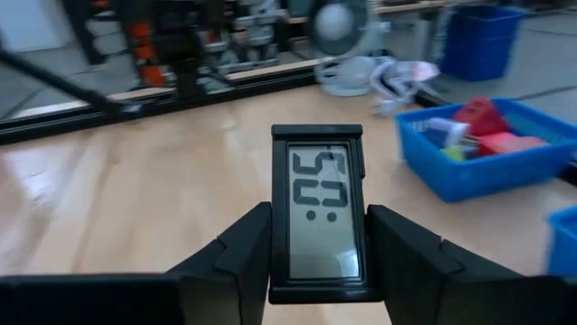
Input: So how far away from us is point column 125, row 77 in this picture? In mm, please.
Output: 2460
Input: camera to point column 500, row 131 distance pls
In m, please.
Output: 0.337
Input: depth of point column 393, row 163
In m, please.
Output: 0.362
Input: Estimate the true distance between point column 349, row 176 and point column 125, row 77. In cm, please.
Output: 283.5
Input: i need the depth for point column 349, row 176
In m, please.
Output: 0.110
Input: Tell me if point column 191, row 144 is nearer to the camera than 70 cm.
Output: yep
